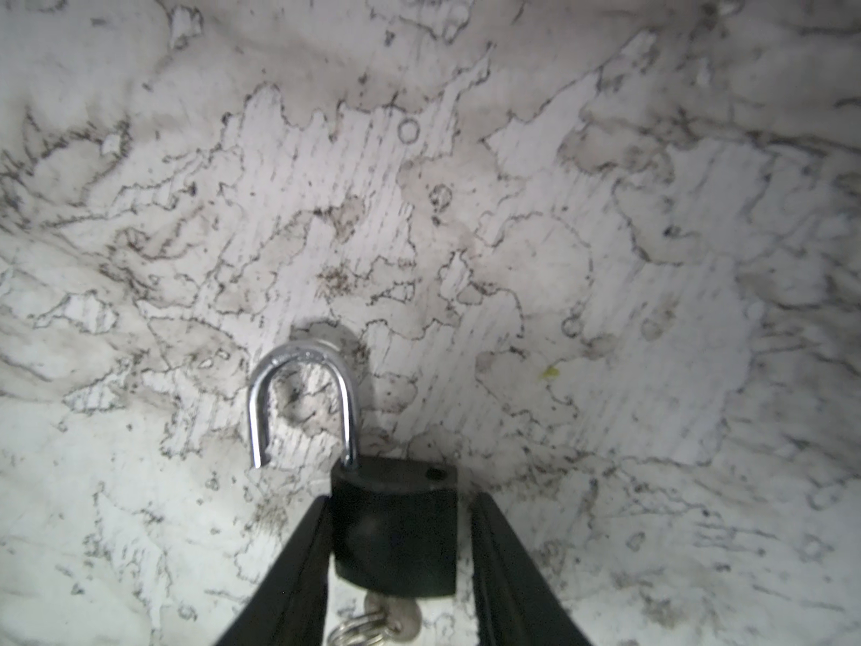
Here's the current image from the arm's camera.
Operator: How much does the wrist need to advance for the fingertips to be even with the shackle at (x=309, y=351)? Reply in plain English.
Robot: The fingertips would draw even with the shackle at (x=309, y=351) after a forward move of 1.6 centimeters.
Operator: Is the arm lined up on the shackle at (x=309, y=351), give or take 2 centimeters?
Robot: No
Operator: What is the current distance between the fingertips and the padlock at (x=395, y=499)? Reply in plain English.
Robot: The gap between the jaw tips and the padlock at (x=395, y=499) is about 1.5 centimeters.
